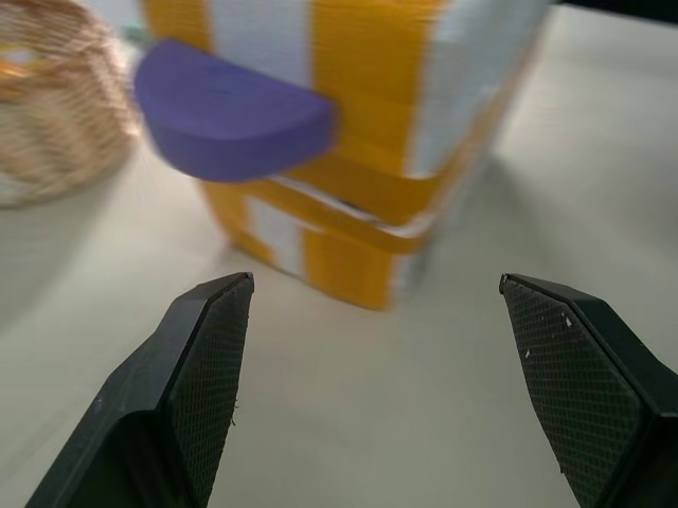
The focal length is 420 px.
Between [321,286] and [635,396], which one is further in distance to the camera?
[321,286]

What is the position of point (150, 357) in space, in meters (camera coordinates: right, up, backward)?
(-0.029, -0.016, -0.064)

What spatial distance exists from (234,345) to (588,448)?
68mm

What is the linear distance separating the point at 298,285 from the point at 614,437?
22.3cm

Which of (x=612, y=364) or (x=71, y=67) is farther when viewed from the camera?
(x=71, y=67)

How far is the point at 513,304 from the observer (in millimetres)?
100

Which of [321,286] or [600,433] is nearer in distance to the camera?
[600,433]

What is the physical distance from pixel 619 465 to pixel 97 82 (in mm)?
391

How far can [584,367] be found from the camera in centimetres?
7.0

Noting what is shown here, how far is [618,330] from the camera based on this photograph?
0.069m

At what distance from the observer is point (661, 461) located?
58 mm

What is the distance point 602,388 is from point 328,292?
21.1cm

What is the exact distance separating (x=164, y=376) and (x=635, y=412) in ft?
0.222

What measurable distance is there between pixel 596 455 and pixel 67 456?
0.079 metres

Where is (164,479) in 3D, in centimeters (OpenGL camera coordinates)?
(-2.6, -3.4, -6.1)

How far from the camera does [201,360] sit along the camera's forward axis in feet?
0.223

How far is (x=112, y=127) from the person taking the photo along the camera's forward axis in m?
0.353

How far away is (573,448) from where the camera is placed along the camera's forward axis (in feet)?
0.239

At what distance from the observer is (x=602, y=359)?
66 mm

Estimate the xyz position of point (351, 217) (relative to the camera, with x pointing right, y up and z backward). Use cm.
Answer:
(0.5, 1.7, -18.8)

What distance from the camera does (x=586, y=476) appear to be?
69 millimetres
